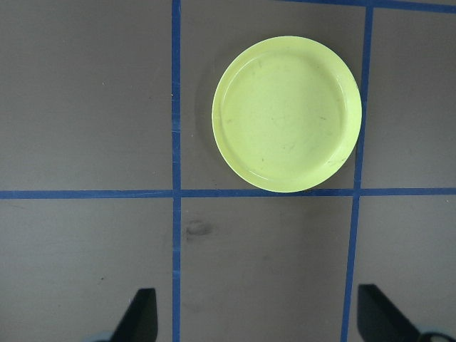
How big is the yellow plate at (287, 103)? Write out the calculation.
Physical span: about 18.6 cm
Opposite edges: (286, 36), (286, 192)
Apparent span = 192 - 36 = 156 px
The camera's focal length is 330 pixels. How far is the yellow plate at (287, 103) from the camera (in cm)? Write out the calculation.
Depth = focal length * physical span / apparent span = 330 * 18.6 / 156 = 39.3 cm
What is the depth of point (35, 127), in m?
0.379
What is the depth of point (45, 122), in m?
0.380
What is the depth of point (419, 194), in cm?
45.5
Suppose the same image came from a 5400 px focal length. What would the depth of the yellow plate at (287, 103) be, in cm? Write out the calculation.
Depth = focal length * physical span / apparent span = 5400 * 18.6 / 156 = 643.8 cm
